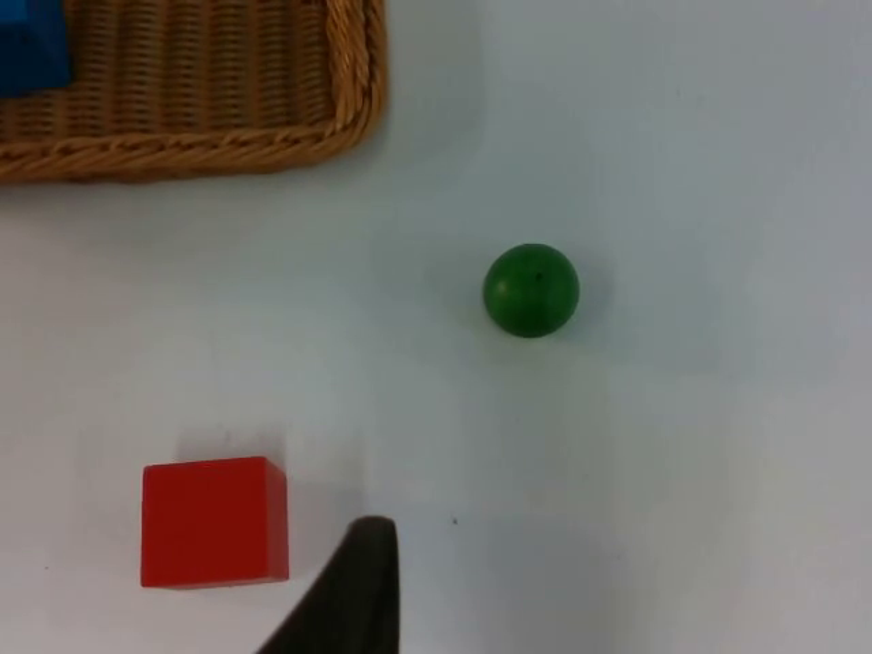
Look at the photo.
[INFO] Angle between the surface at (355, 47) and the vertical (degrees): 36°
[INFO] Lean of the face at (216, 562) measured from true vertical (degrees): 87°
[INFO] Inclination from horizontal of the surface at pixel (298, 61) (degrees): 0°
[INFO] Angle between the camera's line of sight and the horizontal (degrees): 70°
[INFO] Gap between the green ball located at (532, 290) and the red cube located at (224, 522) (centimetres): 11.8 cm
